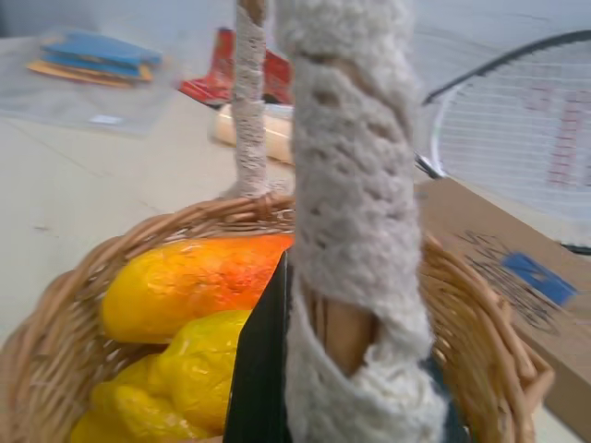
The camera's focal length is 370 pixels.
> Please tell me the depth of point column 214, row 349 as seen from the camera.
5.9 inches.
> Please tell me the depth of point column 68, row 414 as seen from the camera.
6.2 inches.
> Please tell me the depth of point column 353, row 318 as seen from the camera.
2.0 inches.
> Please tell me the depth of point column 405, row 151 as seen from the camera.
2.1 inches.
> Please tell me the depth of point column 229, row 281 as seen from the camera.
7.0 inches.
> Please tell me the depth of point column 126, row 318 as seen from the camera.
6.6 inches.
